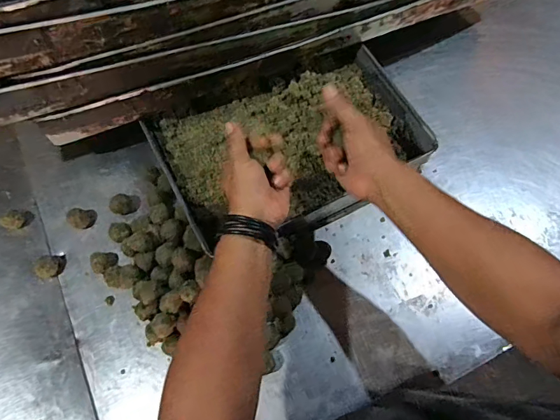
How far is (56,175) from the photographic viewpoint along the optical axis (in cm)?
66.7

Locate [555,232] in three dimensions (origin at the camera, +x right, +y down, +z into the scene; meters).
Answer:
(0.394, 0.032, 0.590)

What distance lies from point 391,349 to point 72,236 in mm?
487

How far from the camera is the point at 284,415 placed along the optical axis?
513 millimetres

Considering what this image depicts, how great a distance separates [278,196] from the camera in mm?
444

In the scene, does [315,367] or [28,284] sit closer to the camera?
[315,367]

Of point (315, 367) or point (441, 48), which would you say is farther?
point (441, 48)

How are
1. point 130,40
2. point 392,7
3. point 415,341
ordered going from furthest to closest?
1. point 392,7
2. point 415,341
3. point 130,40

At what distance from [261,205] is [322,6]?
0.317 m

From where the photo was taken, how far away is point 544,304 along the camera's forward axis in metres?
0.348

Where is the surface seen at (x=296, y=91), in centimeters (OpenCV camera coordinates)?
(2.5, -18.2, 63.9)

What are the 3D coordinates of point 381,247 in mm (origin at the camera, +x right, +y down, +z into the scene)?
(146, 54, 594)

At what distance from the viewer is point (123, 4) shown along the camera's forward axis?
0.451 metres

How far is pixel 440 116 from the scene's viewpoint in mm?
677

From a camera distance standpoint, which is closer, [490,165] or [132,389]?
[132,389]

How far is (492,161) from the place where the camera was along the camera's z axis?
64.2 cm

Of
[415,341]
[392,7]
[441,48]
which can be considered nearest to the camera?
[415,341]

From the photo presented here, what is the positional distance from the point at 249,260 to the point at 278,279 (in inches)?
6.37

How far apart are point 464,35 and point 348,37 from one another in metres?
0.250

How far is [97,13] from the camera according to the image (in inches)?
17.69

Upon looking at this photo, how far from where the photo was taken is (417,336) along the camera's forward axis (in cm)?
54.7

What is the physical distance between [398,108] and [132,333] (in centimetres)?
50.5

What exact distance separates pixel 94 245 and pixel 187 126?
0.230m
